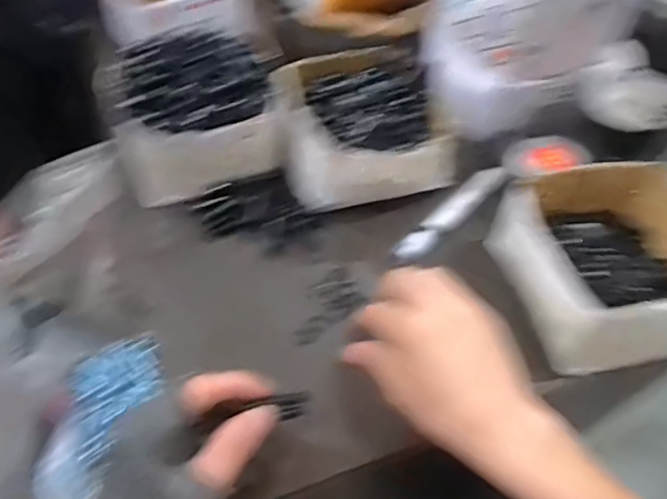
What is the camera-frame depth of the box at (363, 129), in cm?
53.0
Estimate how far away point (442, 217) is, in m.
0.488
